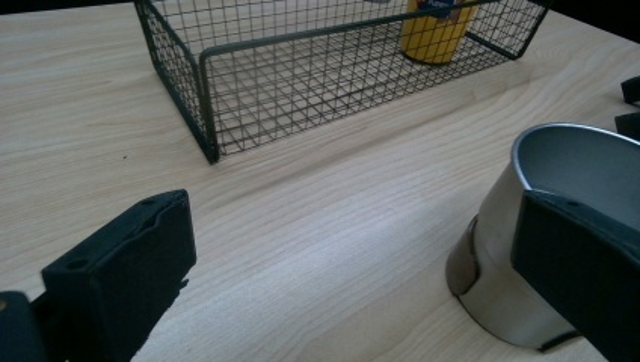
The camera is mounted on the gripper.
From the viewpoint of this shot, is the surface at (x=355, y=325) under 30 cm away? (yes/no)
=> Yes.
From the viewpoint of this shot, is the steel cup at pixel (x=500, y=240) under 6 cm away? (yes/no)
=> No.
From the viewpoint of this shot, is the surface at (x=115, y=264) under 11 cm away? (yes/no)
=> Yes.
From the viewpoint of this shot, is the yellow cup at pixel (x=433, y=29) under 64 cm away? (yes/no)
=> Yes.
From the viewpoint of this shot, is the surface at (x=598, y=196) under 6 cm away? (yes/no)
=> No.
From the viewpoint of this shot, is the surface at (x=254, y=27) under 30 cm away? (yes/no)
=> No.
